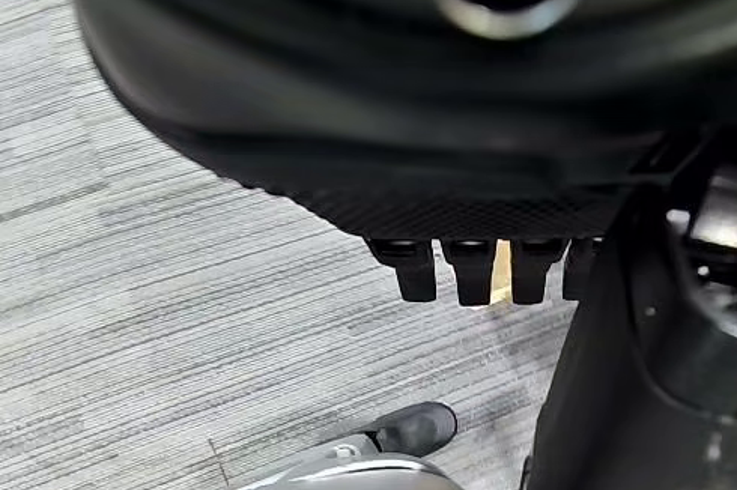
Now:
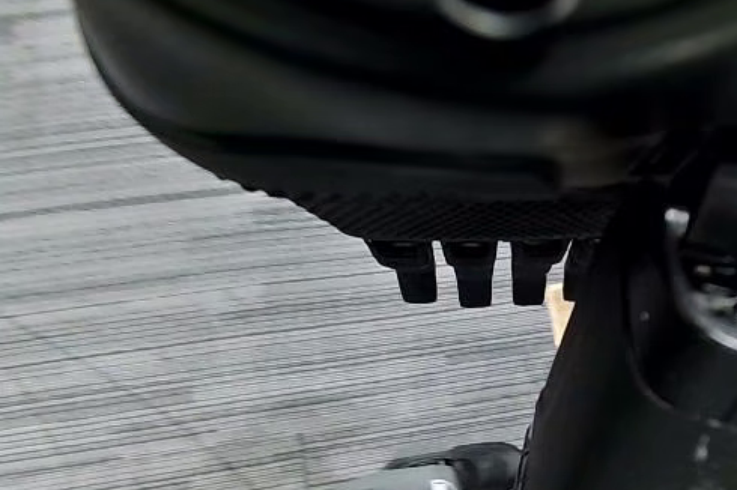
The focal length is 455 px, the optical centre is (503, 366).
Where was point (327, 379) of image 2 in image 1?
[226, 378]
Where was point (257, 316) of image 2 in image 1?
[133, 327]
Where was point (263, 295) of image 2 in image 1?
[134, 303]
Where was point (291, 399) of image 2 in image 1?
[192, 406]
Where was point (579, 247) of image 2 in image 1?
on the gripper
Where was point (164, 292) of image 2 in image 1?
[23, 321]
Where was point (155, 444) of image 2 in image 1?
[55, 483]
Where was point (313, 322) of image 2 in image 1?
[197, 321]
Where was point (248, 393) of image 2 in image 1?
[144, 409]
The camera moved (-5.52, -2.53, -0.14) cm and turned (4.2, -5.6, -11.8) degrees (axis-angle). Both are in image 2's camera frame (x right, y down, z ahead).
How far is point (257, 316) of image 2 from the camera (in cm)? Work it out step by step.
In image 1: (133, 327)
Lens distortion: small
Corrected for the turn = (133, 327) rotated by (-4.2, 5.6, 11.8) degrees = (215, 297)
Shift in x = 215 - 257 = -42 px
Pixels from centre = 215 - 503 = -288 px
Depth = (focal length * move right - pixels from centre * move ahead) / shift = (455 * (-5.52) - (-288) * (-0.14)) / (-42) = (-2511.6 - 40.32) / (-42) = -2551.92 / (-42) = 60.8 cm
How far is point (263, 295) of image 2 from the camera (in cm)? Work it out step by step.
In image 1: (134, 303)
Lens distortion: small
Corrected for the turn = (134, 303) rotated by (-4.2, 5.6, 11.8) degrees = (221, 276)
Shift in x = 221 - 263 = -42 px
Pixels from centre = 221 - 503 = -282 px
Depth = (focal length * move right - pixels from centre * move ahead) / shift = (455 * (-5.52) - (-282) * (-0.14)) / (-42) = (-2511.6 - 39.48) / (-42) = -2551.08 / (-42) = 60.7 cm
